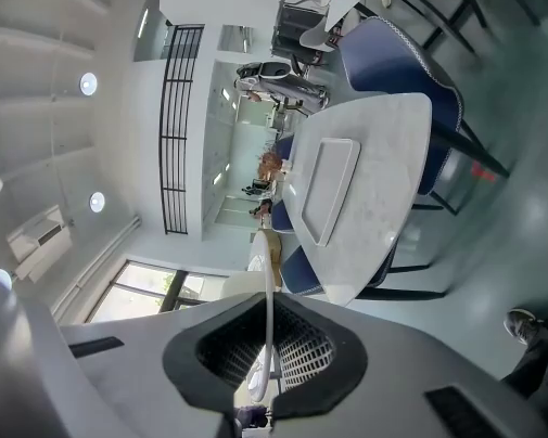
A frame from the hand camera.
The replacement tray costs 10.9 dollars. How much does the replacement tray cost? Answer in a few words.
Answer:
10.9 dollars
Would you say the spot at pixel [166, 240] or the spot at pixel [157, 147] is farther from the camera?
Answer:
the spot at pixel [166, 240]
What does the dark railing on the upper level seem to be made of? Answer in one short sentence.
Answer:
It seems to be made of metal.
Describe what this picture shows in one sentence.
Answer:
A sideways wide-angle view from a gripper shows a bright, high-ceilinged room with a pale table, a light-coloured tray on it, dark blue chairs around it, and a few people in the background.
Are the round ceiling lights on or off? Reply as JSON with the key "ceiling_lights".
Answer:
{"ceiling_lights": "on"}
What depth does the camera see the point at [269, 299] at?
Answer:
0.10 meters
